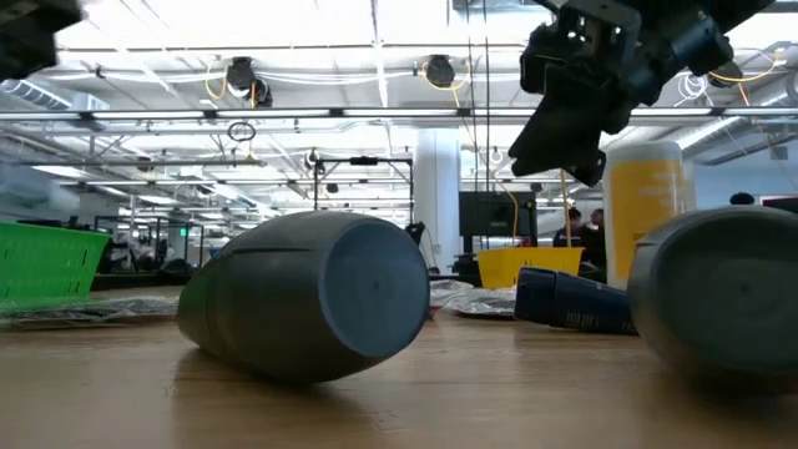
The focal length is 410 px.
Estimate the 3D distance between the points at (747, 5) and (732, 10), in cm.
1.2
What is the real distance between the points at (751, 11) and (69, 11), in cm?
50.4
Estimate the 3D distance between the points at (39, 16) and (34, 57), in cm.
7.3
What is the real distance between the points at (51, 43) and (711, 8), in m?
0.532
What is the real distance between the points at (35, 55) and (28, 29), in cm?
2.1
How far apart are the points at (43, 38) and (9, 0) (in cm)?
8.6
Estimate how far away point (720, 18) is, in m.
0.358
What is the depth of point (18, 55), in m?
0.292
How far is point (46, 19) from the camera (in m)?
0.245
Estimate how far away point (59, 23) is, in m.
0.244
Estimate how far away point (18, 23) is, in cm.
27.5
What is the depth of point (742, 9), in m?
0.344
